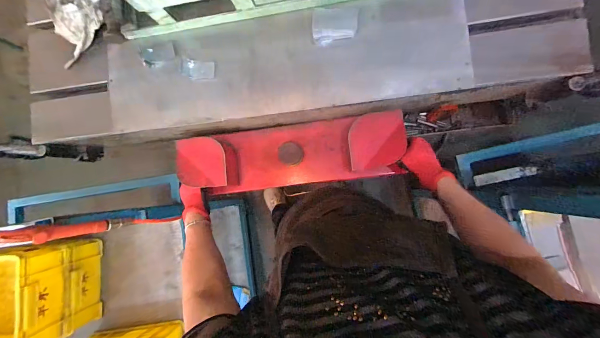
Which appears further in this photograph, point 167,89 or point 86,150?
point 86,150

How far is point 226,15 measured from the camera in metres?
0.593

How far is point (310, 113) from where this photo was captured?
625mm

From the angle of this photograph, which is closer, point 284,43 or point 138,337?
point 284,43

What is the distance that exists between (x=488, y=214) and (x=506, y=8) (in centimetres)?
56.2

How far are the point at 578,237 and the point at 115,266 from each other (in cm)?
131.5

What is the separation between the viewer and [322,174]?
2.294 ft

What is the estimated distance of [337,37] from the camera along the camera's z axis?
57.4 centimetres

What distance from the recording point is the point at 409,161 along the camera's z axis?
1.814 feet

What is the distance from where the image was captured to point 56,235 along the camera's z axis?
18.08 inches

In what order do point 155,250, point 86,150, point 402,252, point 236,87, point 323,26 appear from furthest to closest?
1. point 155,250
2. point 86,150
3. point 236,87
4. point 323,26
5. point 402,252

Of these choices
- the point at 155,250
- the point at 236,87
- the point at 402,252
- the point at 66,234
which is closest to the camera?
the point at 402,252

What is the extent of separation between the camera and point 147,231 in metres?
0.876

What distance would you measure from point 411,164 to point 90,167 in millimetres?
1674

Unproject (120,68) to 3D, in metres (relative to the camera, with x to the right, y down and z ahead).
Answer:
(-0.426, -0.239, 0.653)

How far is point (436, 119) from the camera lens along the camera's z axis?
30.96 inches

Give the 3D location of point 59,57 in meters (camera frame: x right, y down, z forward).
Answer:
(-0.657, -0.304, 0.751)

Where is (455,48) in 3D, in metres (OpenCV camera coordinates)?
(0.314, -0.244, 0.557)

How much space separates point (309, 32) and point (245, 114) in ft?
0.734

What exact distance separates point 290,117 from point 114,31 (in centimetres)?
42.0

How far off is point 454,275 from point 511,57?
2.309ft

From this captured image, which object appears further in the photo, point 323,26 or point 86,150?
point 86,150

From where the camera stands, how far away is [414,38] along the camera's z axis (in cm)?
57.2
